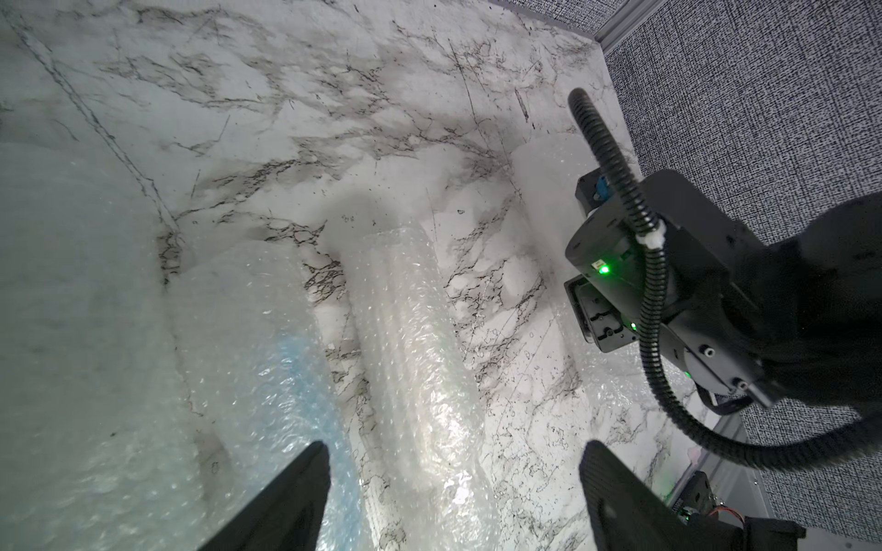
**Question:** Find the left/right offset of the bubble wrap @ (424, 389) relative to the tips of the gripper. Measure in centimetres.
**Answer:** left by 1.7

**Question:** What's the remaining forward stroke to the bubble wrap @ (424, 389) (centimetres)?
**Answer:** 8.8

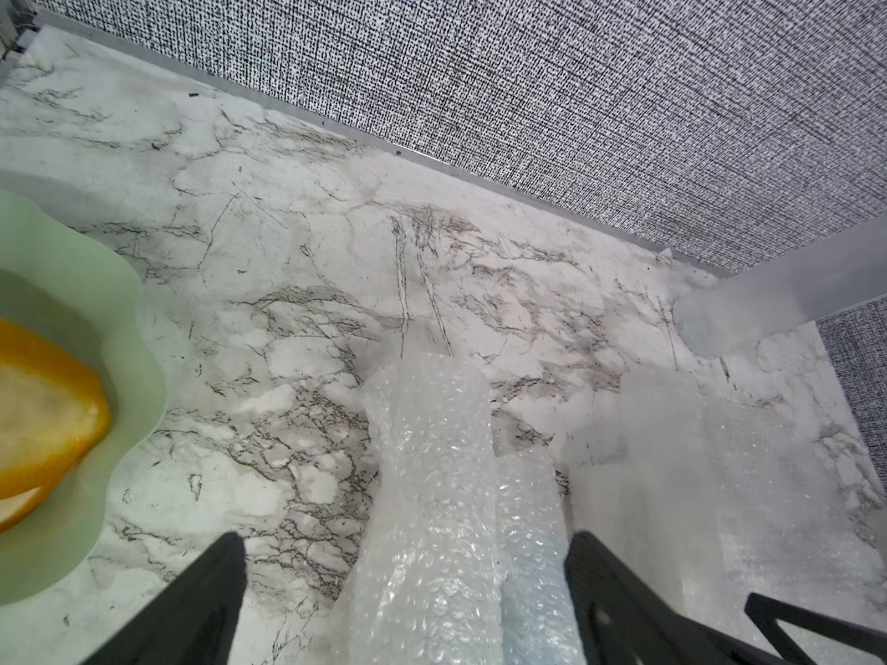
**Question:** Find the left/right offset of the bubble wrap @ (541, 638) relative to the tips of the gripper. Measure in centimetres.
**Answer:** right by 8.9

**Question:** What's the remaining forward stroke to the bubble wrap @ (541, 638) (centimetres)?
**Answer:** 6.7

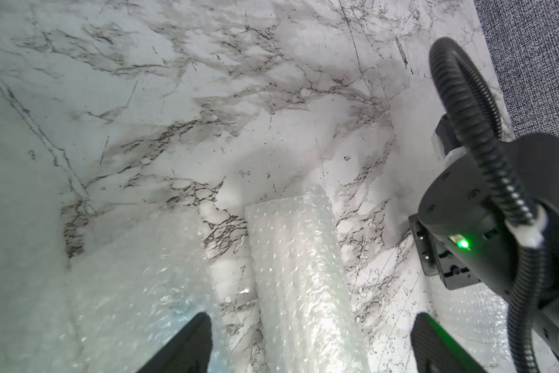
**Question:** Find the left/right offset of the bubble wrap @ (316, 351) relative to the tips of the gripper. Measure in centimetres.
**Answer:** right by 0.5

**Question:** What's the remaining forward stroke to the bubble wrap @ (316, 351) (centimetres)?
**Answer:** 3.7

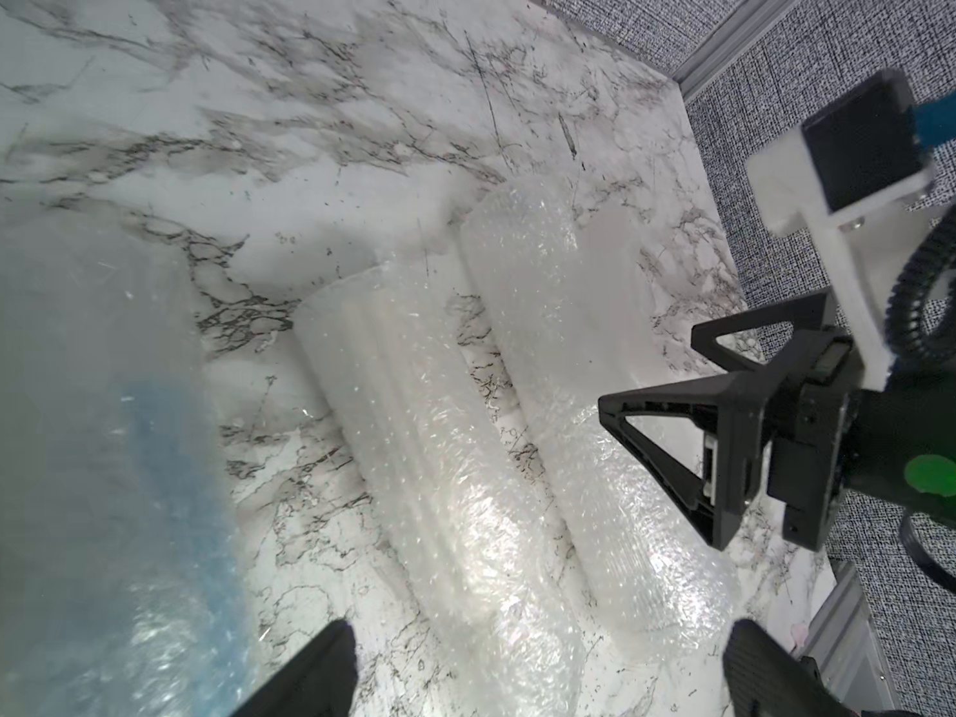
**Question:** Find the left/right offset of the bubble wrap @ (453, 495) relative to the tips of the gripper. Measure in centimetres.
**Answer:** left by 3.8

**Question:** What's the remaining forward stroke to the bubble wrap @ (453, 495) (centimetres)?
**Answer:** 10.1

